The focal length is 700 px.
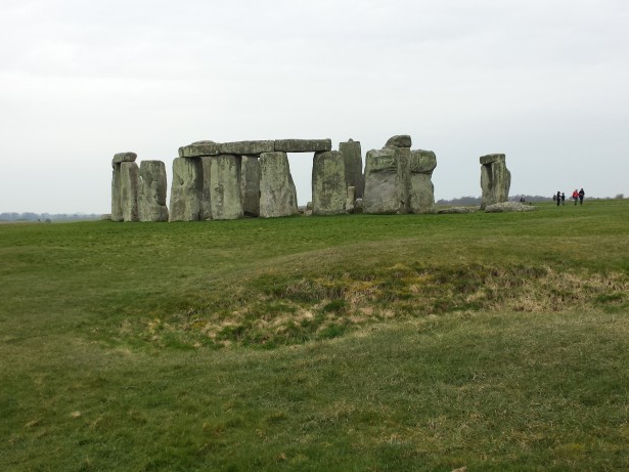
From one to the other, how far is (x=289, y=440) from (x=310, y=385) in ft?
7.33

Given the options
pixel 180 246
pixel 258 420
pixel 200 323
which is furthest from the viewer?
pixel 180 246

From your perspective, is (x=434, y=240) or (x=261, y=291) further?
(x=434, y=240)

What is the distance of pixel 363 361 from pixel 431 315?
4665mm

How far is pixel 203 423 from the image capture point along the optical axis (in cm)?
1107

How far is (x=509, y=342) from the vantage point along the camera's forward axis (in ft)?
43.4

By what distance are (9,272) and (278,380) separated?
1509cm

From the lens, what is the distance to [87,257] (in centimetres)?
2744

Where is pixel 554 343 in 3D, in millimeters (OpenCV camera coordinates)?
(4350, 1943, 12667)

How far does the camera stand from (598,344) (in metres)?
12.2

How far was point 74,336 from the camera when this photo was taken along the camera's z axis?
1732 centimetres

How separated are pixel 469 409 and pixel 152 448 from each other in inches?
187

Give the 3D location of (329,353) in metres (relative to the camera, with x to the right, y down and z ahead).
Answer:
(0.32, 2.41, 14.44)

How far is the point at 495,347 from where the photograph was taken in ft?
42.8

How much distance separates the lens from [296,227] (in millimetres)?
33336

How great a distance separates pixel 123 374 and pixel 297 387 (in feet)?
13.1

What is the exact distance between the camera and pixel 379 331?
16239 mm

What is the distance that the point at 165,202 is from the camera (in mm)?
42968

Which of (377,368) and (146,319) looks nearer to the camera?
(377,368)

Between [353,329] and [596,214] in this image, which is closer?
[353,329]

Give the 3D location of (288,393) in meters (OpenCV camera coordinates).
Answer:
(-0.44, 2.70, 12.09)

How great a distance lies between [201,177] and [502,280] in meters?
25.2

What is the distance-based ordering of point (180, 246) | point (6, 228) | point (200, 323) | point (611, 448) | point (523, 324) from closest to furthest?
point (611, 448) < point (523, 324) < point (200, 323) < point (180, 246) < point (6, 228)
